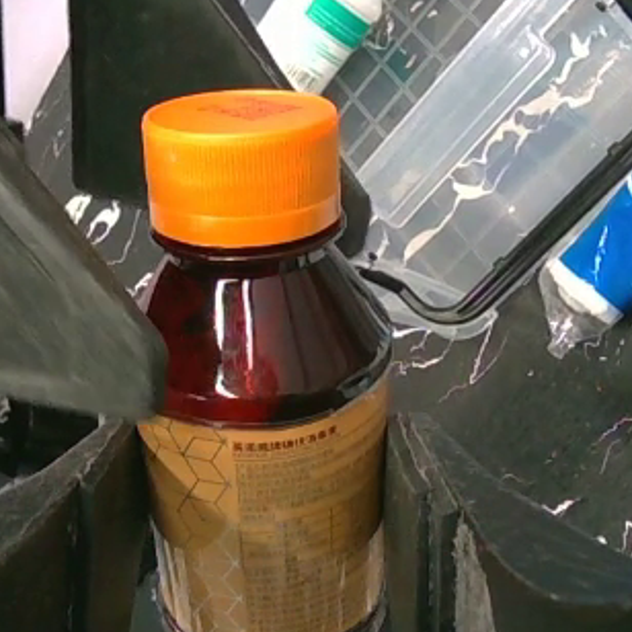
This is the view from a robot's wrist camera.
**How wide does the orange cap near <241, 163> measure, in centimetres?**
2.6 centimetres

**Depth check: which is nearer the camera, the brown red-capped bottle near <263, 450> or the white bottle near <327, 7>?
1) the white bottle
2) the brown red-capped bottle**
2

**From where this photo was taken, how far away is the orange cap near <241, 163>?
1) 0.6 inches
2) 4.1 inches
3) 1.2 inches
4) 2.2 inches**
2

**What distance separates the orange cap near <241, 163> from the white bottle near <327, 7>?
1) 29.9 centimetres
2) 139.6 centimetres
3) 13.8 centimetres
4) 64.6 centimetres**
1

